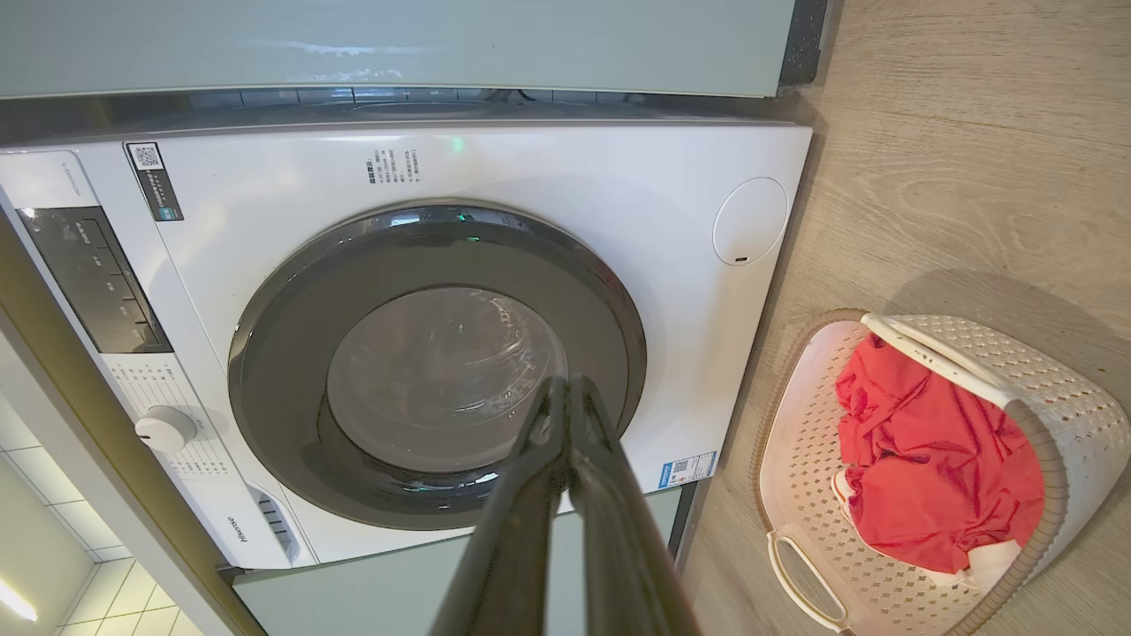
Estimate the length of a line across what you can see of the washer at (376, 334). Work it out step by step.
Real size ~ 80.6 cm
Edge pixels: (87, 348), (759, 316)
Size in pixels = sqrt((759 - 87)**2 + (348 - 316)**2) = 673 px
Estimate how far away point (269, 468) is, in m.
0.507
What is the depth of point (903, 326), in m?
0.317
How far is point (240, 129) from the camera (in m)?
0.381
